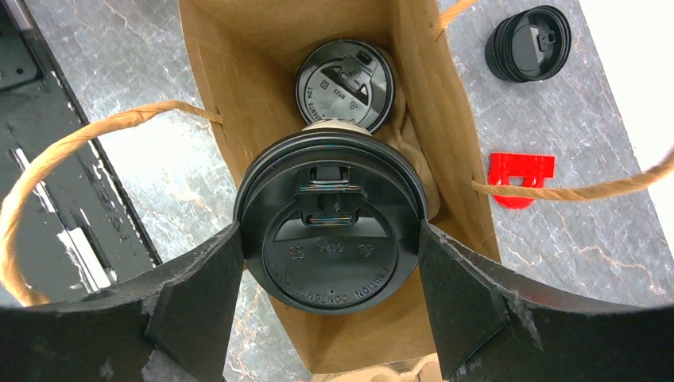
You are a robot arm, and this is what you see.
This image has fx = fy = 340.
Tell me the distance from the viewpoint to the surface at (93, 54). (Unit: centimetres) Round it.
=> 37 cm, roughly.
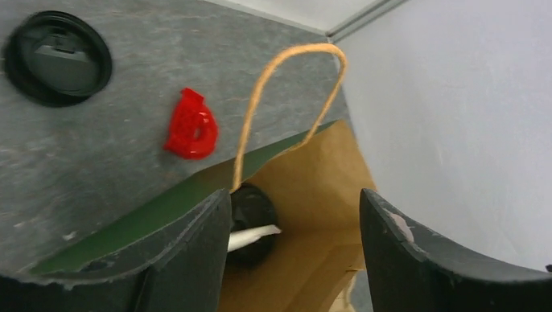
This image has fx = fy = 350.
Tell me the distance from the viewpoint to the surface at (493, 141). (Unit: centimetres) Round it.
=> 64 cm, roughly.
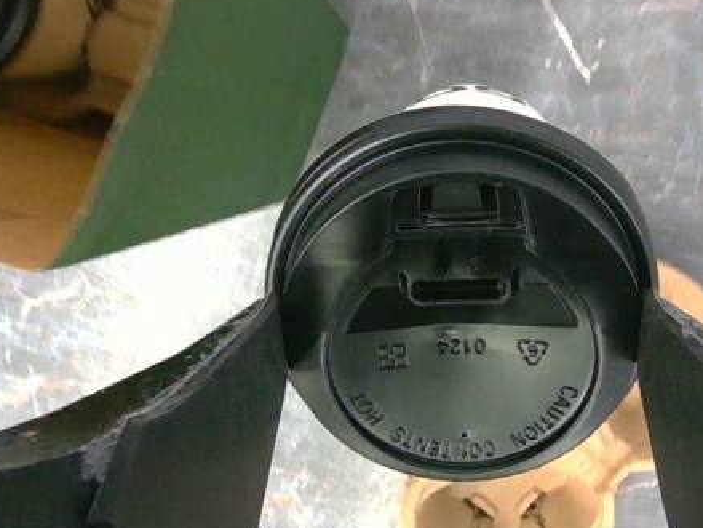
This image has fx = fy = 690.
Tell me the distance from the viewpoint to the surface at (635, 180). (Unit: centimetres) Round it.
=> 41 cm, roughly.
